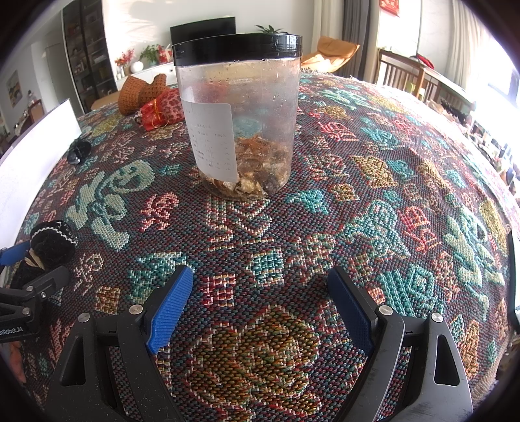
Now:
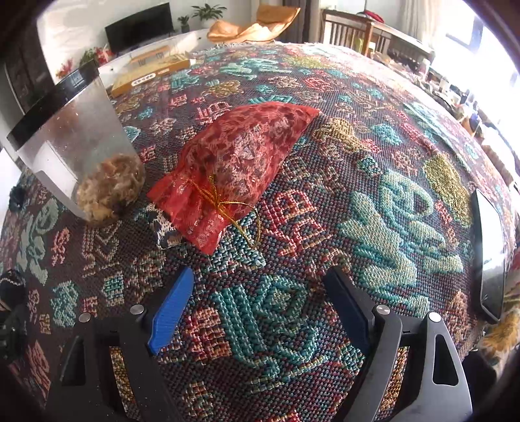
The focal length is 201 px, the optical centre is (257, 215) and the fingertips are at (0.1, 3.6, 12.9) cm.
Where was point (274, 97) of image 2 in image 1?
[379, 131]
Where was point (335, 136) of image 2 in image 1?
[431, 173]
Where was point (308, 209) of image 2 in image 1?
[425, 222]
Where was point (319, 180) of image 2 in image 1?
[427, 203]
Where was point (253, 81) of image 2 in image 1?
[355, 112]
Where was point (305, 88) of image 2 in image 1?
[396, 128]
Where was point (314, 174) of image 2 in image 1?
[424, 198]
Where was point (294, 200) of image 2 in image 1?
[417, 214]
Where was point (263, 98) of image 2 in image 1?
[370, 129]
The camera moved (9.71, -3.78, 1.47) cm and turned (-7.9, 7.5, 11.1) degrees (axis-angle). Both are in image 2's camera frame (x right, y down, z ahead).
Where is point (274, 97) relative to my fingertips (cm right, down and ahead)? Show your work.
In image 1: (379, 131)
Lens distortion: too large to triangulate
Estimated depth: about 22.4 cm
Right of the camera: about 2.2 cm
Down from the camera: about -15.0 cm
Offset = (right, down, depth) - fingertips = (2.2, -15.0, 22.4) - (0.1, 3.6, 12.9) = (2.1, -18.6, 9.5) cm
Between the fingers? no
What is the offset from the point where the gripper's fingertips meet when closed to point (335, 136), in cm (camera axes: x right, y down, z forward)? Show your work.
In image 1: (431, 173)
Lens distortion: too large to triangulate
Estimated depth: about 17.1 cm
Right of the camera: about 7.5 cm
Down from the camera: about -7.5 cm
Offset = (right, down, depth) - fingertips = (7.5, -7.5, 17.1) - (0.1, 3.6, 12.9) = (7.4, -11.1, 4.2) cm
Between the fingers? no
